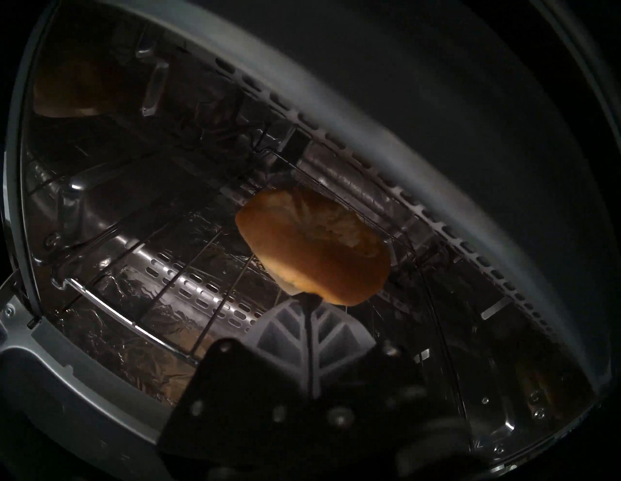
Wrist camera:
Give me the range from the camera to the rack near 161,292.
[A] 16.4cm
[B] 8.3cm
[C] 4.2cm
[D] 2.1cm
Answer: A
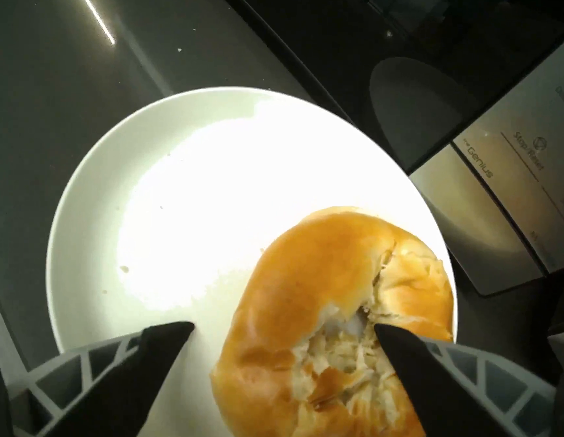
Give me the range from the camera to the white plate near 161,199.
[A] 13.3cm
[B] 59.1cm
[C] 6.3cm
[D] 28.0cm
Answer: A
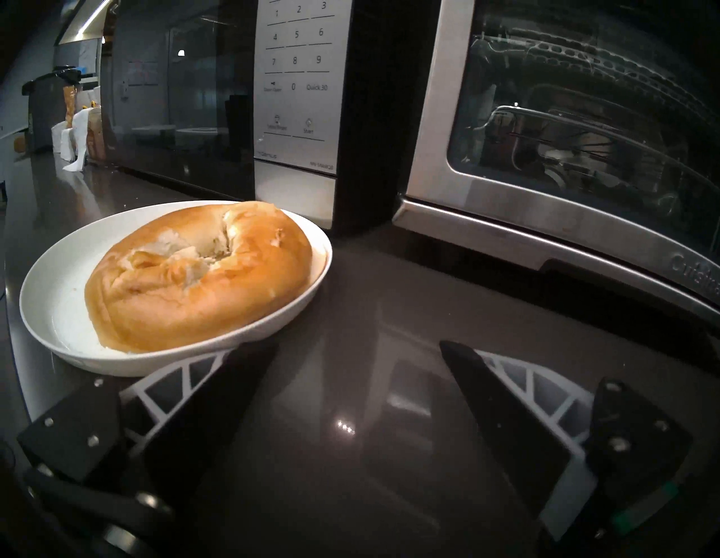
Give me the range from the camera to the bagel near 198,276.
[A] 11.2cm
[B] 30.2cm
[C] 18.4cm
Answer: A
